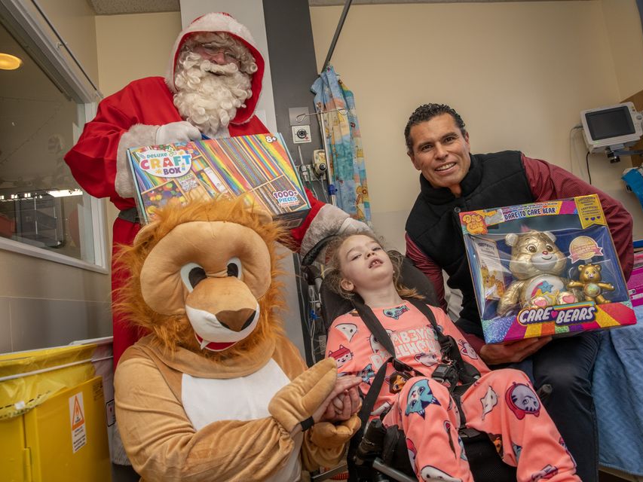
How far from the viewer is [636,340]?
1523 mm

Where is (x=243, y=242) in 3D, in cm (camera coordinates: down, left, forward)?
(0, 20, 130)

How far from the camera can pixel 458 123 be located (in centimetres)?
209

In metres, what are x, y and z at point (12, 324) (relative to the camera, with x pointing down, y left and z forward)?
(0.29, 1.05, 1.71)

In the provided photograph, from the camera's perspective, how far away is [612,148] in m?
3.84

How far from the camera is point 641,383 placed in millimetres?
1480

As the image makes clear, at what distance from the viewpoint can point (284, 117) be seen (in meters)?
3.28

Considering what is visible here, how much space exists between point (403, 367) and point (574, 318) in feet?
1.73

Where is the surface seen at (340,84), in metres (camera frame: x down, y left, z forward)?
(-1.06, -0.13, 3.40)

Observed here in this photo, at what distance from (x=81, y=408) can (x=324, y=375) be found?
0.66 metres

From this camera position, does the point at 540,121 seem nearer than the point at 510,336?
No

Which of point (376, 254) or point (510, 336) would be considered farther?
point (376, 254)

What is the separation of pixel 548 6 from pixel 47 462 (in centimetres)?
468

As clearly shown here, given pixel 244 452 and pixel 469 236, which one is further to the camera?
pixel 469 236

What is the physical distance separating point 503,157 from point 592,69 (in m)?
2.77

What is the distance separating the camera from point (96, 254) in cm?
300

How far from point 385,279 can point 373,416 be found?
57 centimetres

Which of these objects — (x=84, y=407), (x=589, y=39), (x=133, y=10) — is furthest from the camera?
(x=589, y=39)

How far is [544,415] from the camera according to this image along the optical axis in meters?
1.26

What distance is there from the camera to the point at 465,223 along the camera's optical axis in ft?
5.45

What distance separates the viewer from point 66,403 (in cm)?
123

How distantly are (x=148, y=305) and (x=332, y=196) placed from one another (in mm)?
2033

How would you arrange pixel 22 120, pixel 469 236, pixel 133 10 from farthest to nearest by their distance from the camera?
pixel 133 10
pixel 22 120
pixel 469 236
